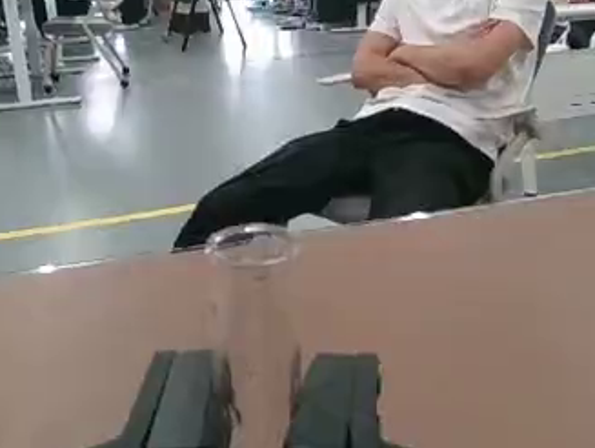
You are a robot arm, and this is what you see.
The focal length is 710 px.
In three-dimensional space, how far apart are the seated person at (450, 70) and pixel (46, 219) (metres)? Answer in a sentence. Answer: The actual distance between the seated person at (450, 70) and pixel (46, 219) is close to 1.83 meters.
Pixel (13, 234) and the seated person at (450, 70): which of them is farther from the lens? Answer in a sentence. Answer: Of pixel (13, 234) and the seated person at (450, 70), the more distant from the viewpoint is pixel (13, 234).
What's the z-distance of pixel (59, 254) from the camera (metres)? Answer in a sentence. Answer: Seen from the camera, pixel (59, 254) lies at a depth of 2.49 meters.
What depth would a depth sensor at the camera report for pixel (42, 294) (metres)? Answer in a sentence. Answer: The scene depth at pixel (42, 294) is 0.59 meters.
When you look at this photo, can you tell me which of the two, pixel (46, 219) or pixel (317, 155), is positioned farther away from the camera that took it? Answer in a sentence. Answer: Between pixel (46, 219) and pixel (317, 155), the object deeper in the scene is pixel (46, 219).
Compute the depth of pixel (173, 11) in camera coordinates. In metres, please. Answer in a sentence. Answer: The z-distance from the camera to pixel (173, 11) is 6.49 meters.
I want to know how far pixel (55, 421) is from the camera. In metres, please. Answer in a sentence. Answer: The scene depth at pixel (55, 421) is 0.44 meters.
